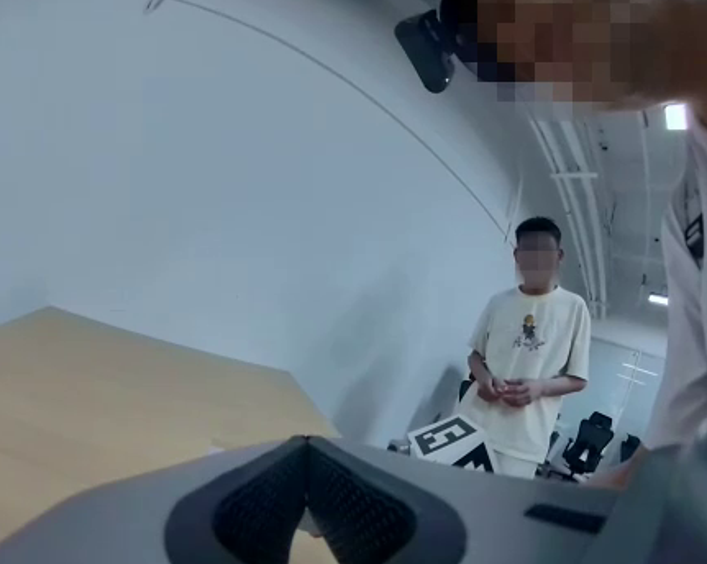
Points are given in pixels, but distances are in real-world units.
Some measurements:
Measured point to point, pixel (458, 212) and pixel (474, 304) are 0.63 m apart.
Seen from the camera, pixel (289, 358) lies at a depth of 0.98 m.
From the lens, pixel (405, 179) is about 1.23 m away.
